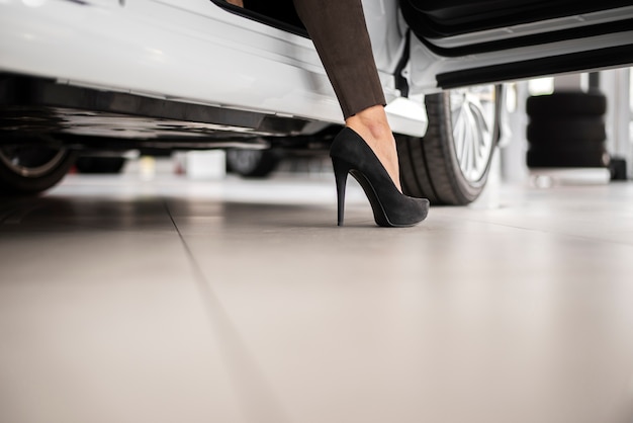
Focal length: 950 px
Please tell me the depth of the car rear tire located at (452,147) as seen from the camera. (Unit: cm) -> It's roughly 281.4 cm from the lens.
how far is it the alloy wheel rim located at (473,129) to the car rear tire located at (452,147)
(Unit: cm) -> About 25.3 cm, straight-line.
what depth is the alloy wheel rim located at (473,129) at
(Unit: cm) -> Its depth is about 303.6 cm.
